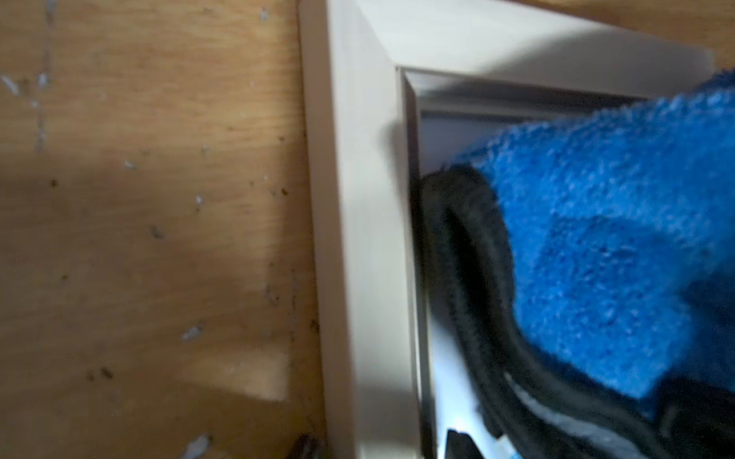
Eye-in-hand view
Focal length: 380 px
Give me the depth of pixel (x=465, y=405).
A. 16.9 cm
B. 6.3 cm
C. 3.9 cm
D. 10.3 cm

D

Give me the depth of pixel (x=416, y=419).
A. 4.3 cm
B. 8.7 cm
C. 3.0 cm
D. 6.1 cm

B

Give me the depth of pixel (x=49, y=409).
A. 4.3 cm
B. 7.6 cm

B

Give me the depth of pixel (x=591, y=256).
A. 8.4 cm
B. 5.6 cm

A

